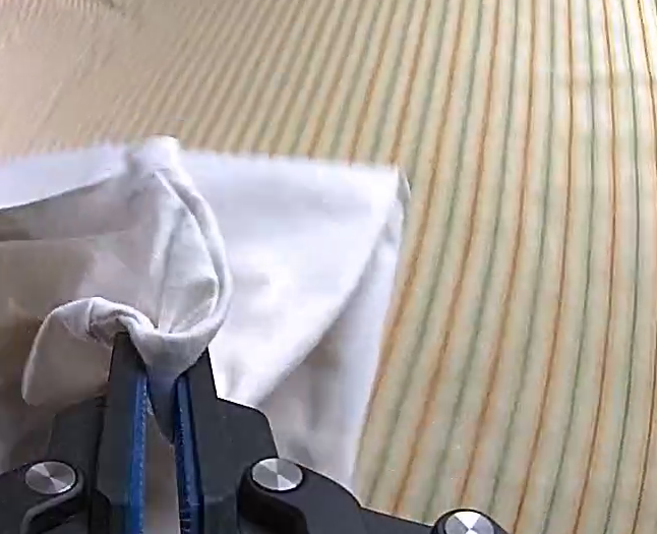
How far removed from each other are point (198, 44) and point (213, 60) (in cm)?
2.1

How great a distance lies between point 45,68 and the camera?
14.74 inches

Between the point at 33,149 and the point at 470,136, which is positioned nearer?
the point at 470,136

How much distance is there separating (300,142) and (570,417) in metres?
0.165

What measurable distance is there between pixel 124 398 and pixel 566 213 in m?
0.186

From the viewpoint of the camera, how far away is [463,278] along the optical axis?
22.6cm

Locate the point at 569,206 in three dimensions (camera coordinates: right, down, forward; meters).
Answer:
(0.094, -0.020, 0.229)

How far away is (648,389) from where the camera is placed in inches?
7.30

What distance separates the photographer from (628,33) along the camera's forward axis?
0.870ft

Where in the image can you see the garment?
(305, 264)

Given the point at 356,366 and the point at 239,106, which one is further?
the point at 239,106

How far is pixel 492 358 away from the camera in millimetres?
207

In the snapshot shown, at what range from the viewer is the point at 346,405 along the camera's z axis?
7.89 inches

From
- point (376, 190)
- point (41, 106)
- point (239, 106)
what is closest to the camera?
point (376, 190)

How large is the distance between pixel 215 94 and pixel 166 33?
0.262ft

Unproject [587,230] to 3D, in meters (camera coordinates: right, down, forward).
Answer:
(0.099, -0.011, 0.222)

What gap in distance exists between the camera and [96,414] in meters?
0.093

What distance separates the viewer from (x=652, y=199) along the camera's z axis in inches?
8.67
